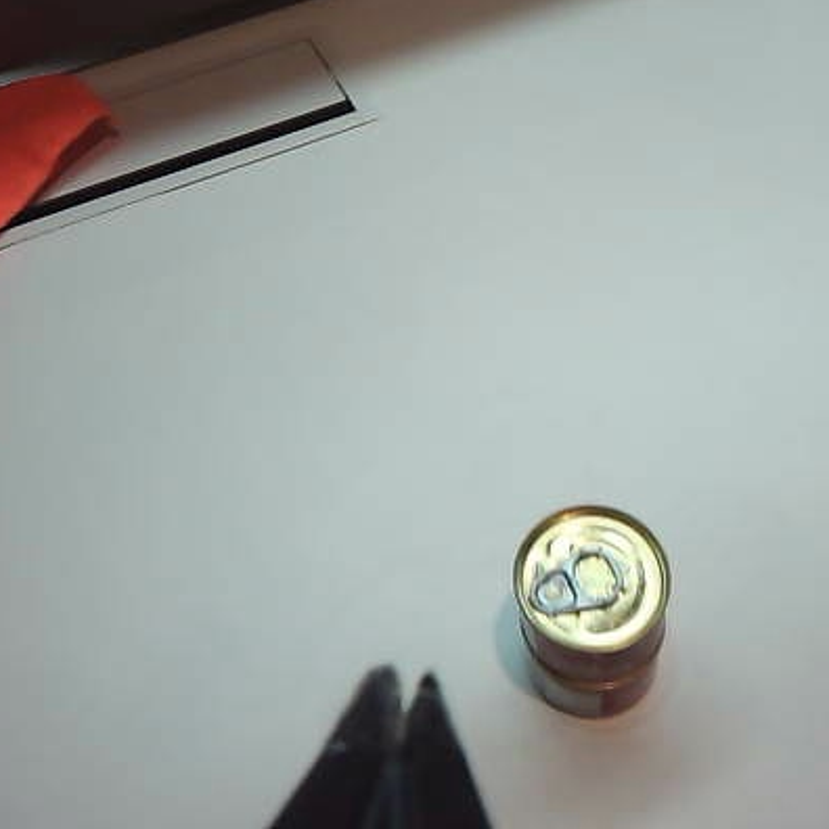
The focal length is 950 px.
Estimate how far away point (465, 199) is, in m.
0.562
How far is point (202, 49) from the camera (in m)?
0.679
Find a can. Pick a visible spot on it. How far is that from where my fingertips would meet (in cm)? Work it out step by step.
Where the fingertips would meet: at (404, 710), depth ~ 9.5 cm
Can: at (589, 568), depth ~ 33.2 cm
Forward = object depth - fingertip depth = 33.2 - 9.5 = 23.7 cm
Right of the fingertips ~ 4.1 cm
Down from the fingertips ~ 4.6 cm
Distance = sqrt(forward**2 + right**2 + down**2) = sqrt(23.7**2 + 4.1**2 + 4.6**2) = 24.5 cm
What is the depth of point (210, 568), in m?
0.422
